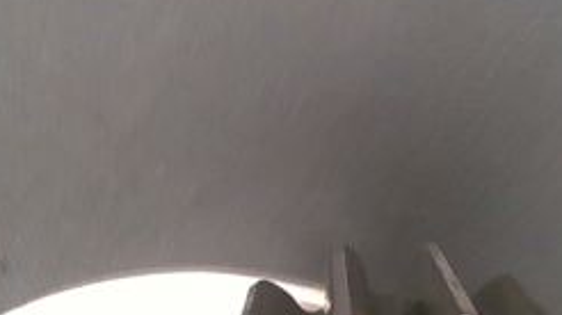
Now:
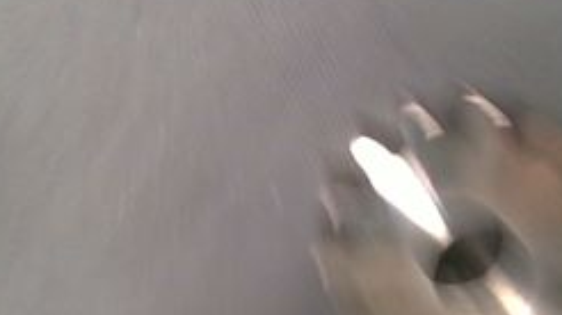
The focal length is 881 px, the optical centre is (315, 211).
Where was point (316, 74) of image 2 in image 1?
out of view
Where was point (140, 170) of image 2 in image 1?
out of view
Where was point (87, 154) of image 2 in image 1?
out of view
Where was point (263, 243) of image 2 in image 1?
out of view
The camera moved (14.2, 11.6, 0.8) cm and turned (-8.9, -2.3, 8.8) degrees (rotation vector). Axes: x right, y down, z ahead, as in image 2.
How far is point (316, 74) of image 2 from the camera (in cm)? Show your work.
Same point in image 1: out of view, so can't triangulate
Estimated depth ≈ 16.6 cm
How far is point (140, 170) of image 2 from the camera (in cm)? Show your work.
Same point in image 1: out of view, so can't triangulate
Estimated depth ≈ 17.1 cm
